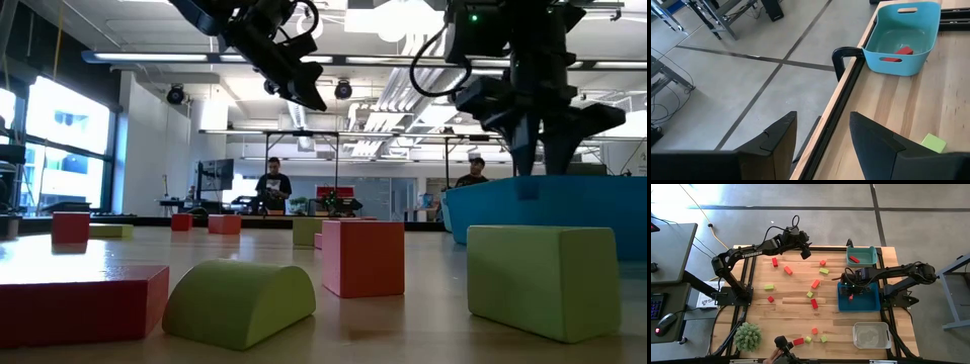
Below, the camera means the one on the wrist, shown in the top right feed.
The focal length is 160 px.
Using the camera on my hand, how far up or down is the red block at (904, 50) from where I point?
up: 14 millimeters

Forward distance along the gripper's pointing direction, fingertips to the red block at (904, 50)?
321 millimeters

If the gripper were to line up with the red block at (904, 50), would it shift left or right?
right

